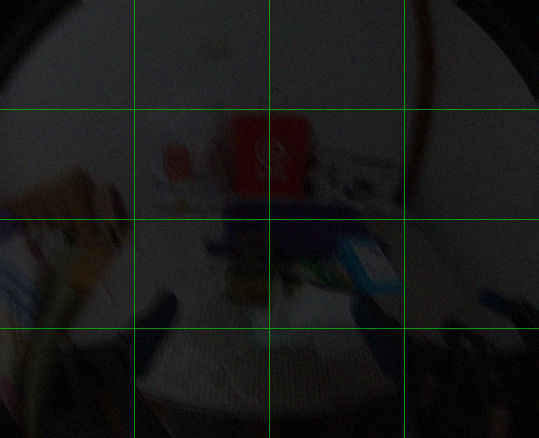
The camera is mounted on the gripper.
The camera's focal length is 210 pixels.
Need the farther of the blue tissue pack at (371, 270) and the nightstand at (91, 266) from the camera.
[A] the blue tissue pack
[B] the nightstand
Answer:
B
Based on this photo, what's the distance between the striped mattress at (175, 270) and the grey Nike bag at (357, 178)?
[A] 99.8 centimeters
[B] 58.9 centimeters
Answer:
B
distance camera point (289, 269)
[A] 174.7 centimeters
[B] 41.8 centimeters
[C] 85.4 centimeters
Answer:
B
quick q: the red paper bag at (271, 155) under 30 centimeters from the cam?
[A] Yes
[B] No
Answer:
B
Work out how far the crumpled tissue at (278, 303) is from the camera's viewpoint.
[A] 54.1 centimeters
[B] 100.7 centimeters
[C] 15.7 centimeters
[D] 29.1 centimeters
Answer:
D
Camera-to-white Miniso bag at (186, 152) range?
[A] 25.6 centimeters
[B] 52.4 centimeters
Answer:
B
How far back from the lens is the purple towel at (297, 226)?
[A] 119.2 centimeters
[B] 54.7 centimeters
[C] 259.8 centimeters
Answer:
B
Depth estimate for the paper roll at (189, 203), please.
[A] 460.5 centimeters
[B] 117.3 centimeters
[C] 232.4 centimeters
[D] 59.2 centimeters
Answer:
D
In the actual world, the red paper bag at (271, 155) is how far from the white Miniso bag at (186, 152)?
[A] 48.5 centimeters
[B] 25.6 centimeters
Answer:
B
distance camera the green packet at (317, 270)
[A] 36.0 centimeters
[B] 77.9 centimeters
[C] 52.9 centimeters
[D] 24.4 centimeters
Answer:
A
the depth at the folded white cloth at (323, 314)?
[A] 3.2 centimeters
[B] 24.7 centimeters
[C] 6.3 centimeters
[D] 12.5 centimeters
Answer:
B
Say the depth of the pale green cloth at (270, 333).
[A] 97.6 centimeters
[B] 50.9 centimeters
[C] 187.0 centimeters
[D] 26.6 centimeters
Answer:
D
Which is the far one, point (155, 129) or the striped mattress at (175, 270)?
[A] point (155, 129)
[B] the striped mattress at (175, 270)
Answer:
A
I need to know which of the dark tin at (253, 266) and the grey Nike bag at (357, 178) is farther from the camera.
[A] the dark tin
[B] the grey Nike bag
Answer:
B
